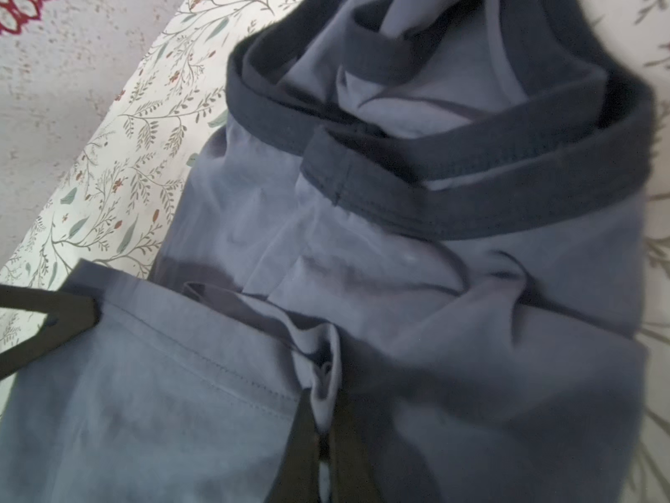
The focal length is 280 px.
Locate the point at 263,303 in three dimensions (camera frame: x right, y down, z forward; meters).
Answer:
(-0.031, 0.021, 0.121)

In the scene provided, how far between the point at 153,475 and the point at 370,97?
168 millimetres

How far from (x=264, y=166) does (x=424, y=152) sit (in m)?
0.073

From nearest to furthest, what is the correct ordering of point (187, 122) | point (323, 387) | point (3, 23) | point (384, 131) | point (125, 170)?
point (323, 387)
point (384, 131)
point (187, 122)
point (125, 170)
point (3, 23)

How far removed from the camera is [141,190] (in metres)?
0.230

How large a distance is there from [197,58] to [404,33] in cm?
23.8

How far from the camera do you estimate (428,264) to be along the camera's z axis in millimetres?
97

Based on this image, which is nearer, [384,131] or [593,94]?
[593,94]

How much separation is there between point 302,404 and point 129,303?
111 millimetres

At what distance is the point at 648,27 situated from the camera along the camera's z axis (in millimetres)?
107

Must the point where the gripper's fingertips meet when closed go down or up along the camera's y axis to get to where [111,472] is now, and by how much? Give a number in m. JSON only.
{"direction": "down", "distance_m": 0.036}

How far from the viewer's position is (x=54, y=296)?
13.5 cm

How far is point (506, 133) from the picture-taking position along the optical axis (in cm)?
8.7

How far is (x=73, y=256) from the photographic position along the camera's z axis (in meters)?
0.247

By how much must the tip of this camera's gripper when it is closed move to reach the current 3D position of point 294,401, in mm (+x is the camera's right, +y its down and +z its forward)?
(-12, 2, 7)

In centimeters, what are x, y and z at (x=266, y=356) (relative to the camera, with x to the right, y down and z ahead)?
(-2.7, 3.9, 11.1)

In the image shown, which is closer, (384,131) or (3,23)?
(384,131)

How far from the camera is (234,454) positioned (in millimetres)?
105

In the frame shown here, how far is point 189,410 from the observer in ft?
0.371

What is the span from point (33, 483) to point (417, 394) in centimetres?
17.8

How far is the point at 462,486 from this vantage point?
0.263ft

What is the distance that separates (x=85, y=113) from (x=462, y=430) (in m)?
0.515

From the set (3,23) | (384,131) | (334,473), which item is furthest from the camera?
(3,23)

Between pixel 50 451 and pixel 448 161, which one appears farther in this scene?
pixel 50 451

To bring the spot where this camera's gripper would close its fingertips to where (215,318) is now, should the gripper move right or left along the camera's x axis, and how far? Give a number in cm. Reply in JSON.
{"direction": "left", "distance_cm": 4.9}

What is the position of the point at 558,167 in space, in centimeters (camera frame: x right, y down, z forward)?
(5.8, -2.0, 7.5)

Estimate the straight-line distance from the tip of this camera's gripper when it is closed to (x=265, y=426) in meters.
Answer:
0.027
